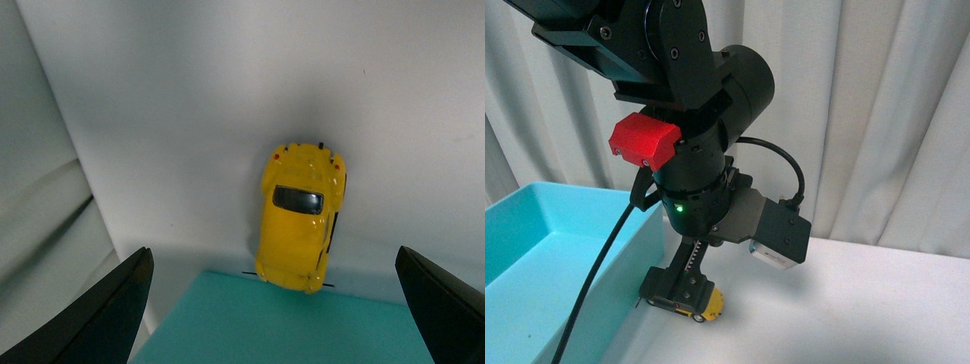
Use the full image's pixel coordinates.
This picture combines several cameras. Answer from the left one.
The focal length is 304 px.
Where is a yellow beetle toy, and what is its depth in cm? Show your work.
Location: (302, 216)
Opposite edges: (262, 206), (335, 222)
Size in pixels = sqrt((335 - 262)^2 + (222 - 206)^2) = 75 px
Real size: about 4.1 cm
Distance from the camera = focal length * real size / size in pixels = 304 * 4.1 / 75 = 16.6 cm
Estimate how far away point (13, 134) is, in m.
0.18
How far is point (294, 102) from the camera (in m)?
0.17
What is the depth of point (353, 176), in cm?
17.8
